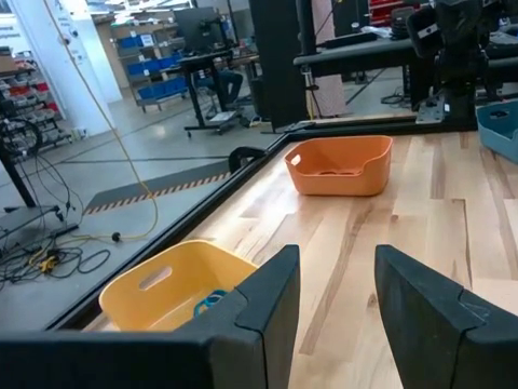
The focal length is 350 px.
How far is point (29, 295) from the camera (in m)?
2.020
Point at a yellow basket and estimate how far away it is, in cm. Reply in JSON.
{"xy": [150, 298], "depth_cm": 33.0}
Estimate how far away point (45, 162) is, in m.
4.596
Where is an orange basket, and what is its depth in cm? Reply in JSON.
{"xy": [338, 166], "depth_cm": 58.8}
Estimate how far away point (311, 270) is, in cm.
37.1
